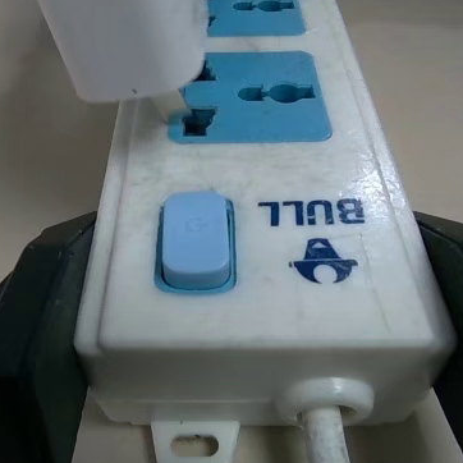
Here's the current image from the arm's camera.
The switch seen at (196, 239) is roughly 1.2 cm across.
The distance of the blue socket seen at (256, 95) from the switch seen at (196, 239) is about 4.7 cm.
When the switch seen at (196, 239) and the blue socket seen at (256, 95) are compared by distance to the camera, the closer is the switch.
